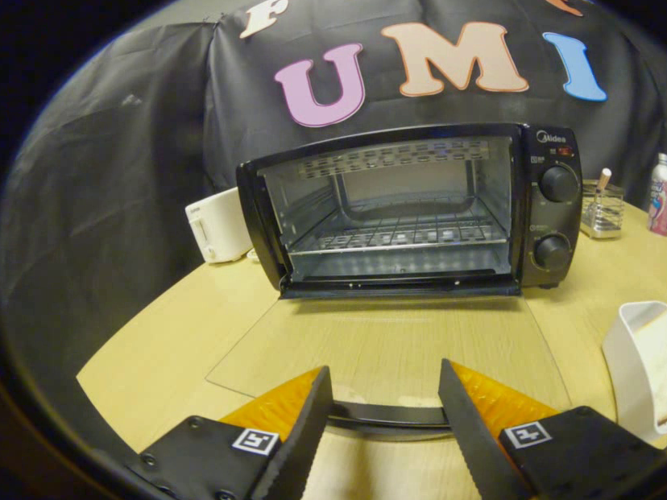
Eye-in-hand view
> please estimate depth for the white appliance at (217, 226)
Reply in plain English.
The z-distance from the camera to the white appliance at (217, 226) is 53.7 cm.
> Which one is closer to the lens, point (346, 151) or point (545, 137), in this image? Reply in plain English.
Comparing how far point (346, 151) and point (545, 137) are from the camera, the nearer is point (545, 137).
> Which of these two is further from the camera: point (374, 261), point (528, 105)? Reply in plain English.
Of point (374, 261) and point (528, 105), the more distant from the viewpoint is point (528, 105).
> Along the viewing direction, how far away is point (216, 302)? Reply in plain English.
The distance between the camera and point (216, 302) comes out to 39.6 cm.
